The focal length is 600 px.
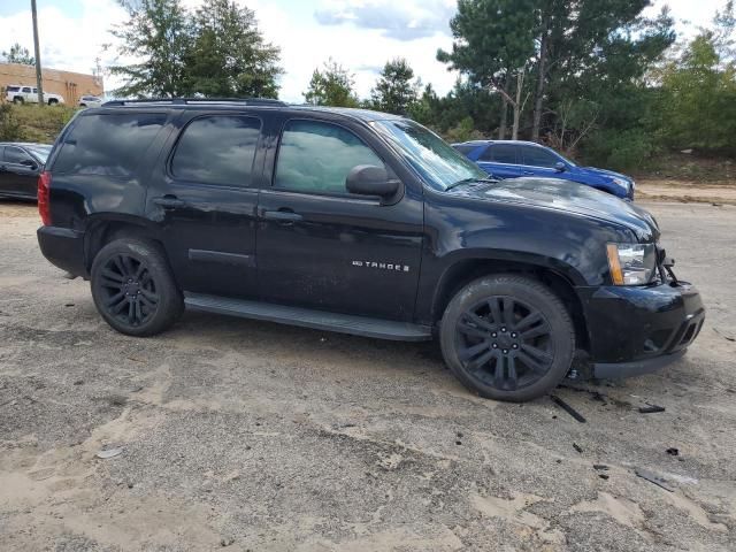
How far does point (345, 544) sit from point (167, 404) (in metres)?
1.68

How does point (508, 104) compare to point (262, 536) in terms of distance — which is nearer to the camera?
point (262, 536)

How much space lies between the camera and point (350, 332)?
398 cm

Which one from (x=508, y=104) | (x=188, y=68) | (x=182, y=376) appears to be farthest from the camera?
(x=188, y=68)

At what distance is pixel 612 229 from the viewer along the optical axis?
346cm

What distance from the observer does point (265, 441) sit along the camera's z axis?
10.5 ft

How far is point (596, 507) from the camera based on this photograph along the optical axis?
2.67 meters

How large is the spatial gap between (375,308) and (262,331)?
4.55ft

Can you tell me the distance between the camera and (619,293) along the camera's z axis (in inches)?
135

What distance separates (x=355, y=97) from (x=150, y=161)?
3188 cm

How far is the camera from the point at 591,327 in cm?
352

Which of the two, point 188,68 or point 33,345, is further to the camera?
point 188,68

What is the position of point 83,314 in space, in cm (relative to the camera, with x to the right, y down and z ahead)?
(-254, 34, 538)

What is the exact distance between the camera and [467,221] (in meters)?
3.67

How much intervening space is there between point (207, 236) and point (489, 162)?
9689mm

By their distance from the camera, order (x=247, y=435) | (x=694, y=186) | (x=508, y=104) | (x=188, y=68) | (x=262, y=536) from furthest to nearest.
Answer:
(x=188, y=68), (x=508, y=104), (x=694, y=186), (x=247, y=435), (x=262, y=536)

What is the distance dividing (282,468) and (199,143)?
103 inches

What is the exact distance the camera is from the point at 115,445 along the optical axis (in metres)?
3.13

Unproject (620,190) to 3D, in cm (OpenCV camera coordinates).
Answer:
(532, -181, 1270)

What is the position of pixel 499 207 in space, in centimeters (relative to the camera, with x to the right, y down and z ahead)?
(80, -41, 363)

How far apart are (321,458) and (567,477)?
3.95 feet

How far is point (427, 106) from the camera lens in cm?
2961

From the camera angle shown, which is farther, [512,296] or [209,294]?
[209,294]
